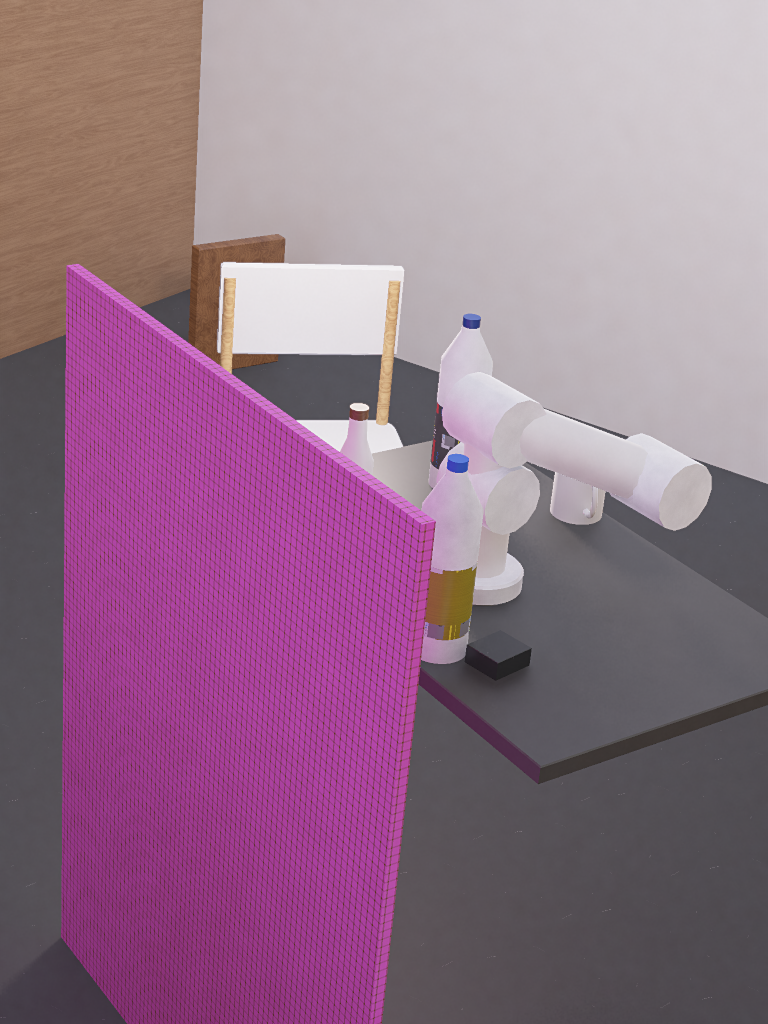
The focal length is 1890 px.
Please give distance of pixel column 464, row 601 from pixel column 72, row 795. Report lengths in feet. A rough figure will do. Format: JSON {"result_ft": 3}
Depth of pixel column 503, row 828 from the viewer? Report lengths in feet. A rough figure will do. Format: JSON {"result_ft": 13}
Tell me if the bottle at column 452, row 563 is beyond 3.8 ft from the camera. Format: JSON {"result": true}
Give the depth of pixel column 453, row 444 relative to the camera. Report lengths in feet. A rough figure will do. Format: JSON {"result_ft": 11}
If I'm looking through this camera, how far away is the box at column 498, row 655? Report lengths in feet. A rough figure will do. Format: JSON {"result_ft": 9}
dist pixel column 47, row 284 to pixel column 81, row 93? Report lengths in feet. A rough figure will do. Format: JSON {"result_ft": 2}
